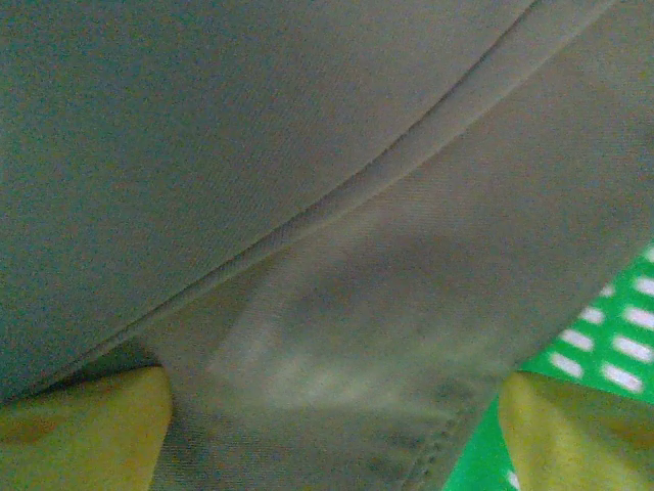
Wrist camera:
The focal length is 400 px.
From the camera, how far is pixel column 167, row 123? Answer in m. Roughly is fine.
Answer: Pixel column 167, row 123 appears at a camera distance of 0.07 meters.
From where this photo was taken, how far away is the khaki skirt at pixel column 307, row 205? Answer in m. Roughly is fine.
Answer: Along the camera's viewing axis, the khaki skirt at pixel column 307, row 205 is 0.08 meters out.
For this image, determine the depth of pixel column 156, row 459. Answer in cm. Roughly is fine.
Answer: The estimated depth of pixel column 156, row 459 from the camera is 9 centimeters.
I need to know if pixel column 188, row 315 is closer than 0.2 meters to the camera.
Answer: Yes
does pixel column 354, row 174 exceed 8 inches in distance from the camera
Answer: No
